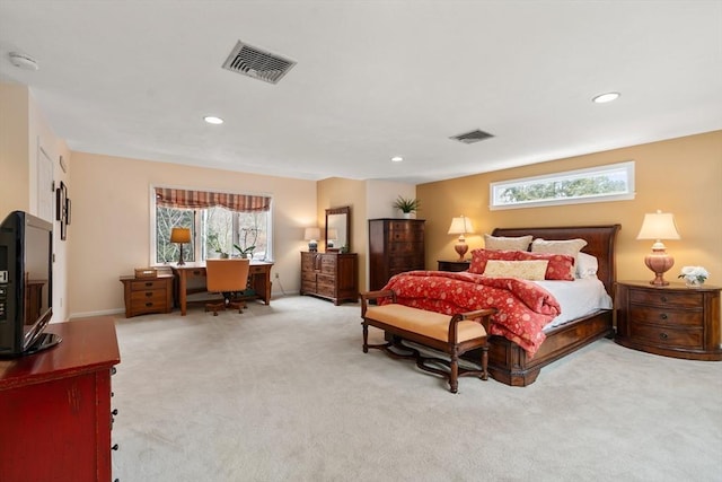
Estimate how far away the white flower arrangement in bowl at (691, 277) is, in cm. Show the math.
Endpoints: (678, 276), (709, 276)
Real span ≈ 30.2 cm
Span in pixels = 709 - 678 = 31 px
Focal length ≈ 350 px
Distance from the camera = focal length * real span / span in pixels = 350 * 30.2 / 31 = 341.0 cm
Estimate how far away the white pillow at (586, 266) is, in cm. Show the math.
Endpoints: (583, 252), (583, 278)
Real span ≈ 31.5 cm
Span in pixels = 278 - 252 = 26 px
Distance from the camera = focal length * real span / span in pixels = 350 * 31.5 / 26 = 424.0 cm
